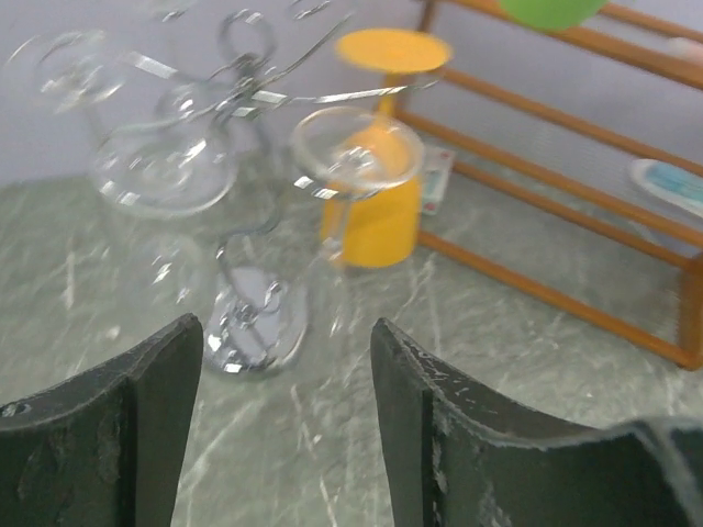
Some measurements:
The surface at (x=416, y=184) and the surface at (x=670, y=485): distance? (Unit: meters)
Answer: 0.35 meters
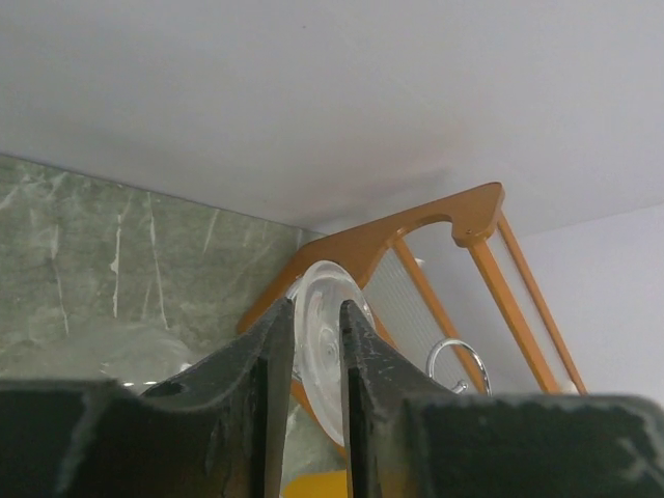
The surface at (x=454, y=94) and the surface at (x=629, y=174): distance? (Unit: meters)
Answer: 0.35 meters
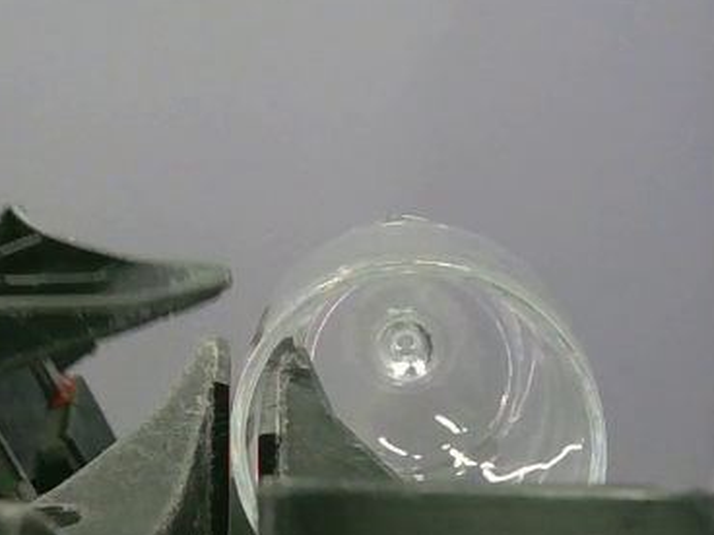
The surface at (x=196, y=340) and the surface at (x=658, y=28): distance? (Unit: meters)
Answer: 0.49 meters
